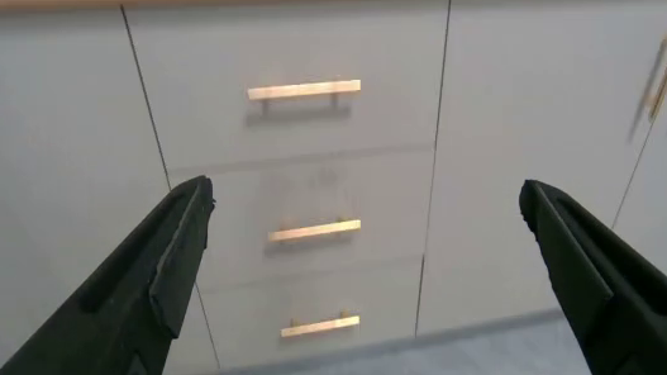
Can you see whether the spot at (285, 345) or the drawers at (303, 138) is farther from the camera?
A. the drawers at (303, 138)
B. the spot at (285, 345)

B

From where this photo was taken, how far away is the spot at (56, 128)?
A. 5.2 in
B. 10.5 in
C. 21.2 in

C

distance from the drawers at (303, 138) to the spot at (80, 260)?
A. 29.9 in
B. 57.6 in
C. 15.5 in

C

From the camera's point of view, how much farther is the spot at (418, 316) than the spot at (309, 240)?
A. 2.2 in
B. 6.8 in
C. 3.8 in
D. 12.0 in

B

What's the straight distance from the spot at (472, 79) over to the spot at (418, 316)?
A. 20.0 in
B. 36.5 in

A

